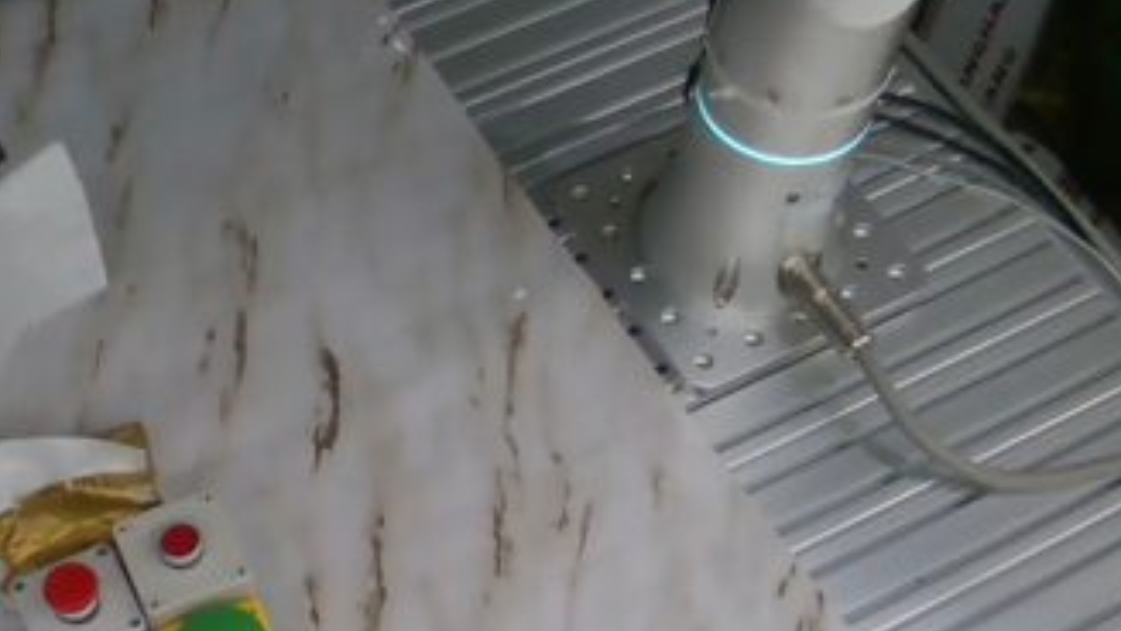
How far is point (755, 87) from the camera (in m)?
1.045
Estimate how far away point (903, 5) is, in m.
0.985
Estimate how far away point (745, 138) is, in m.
1.085
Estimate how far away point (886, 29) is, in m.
0.998
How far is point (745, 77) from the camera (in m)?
1.046
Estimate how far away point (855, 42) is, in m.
0.997
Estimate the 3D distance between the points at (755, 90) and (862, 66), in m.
0.068
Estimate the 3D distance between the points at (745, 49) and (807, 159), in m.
0.100
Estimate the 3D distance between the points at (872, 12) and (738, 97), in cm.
11.2
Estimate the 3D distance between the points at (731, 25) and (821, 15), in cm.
7.3
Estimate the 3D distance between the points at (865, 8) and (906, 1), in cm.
3.4
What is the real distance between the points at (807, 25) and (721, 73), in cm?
8.8
